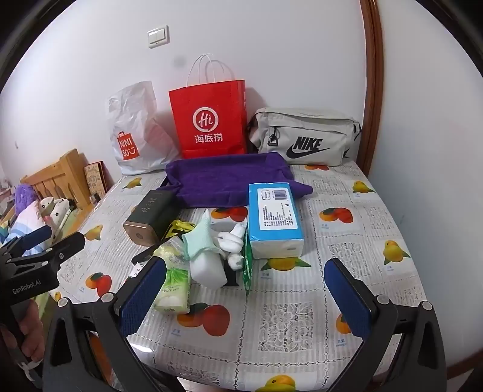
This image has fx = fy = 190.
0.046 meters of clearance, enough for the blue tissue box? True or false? false
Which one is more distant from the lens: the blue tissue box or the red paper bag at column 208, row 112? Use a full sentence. Seen from the camera, of the blue tissue box and the red paper bag at column 208, row 112 the further one is the red paper bag.
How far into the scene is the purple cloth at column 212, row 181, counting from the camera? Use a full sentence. The purple cloth at column 212, row 181 has a depth from the camera of 0.527 meters.
